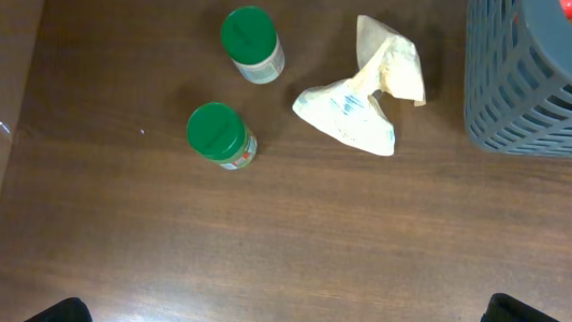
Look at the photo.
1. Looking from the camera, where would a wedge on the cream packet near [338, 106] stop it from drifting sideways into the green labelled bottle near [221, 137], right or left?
Left.
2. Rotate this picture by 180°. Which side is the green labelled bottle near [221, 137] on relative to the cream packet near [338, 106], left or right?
Right.
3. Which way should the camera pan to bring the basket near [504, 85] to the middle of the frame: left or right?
Right.
